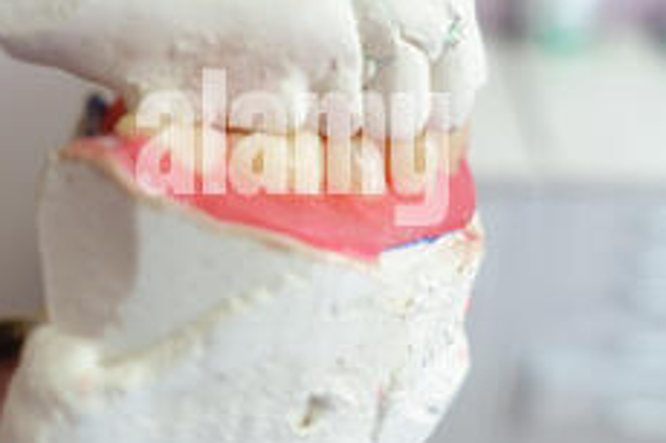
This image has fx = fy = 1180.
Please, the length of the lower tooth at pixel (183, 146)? 12 mm.
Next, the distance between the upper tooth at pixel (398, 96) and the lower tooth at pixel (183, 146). 25 mm.
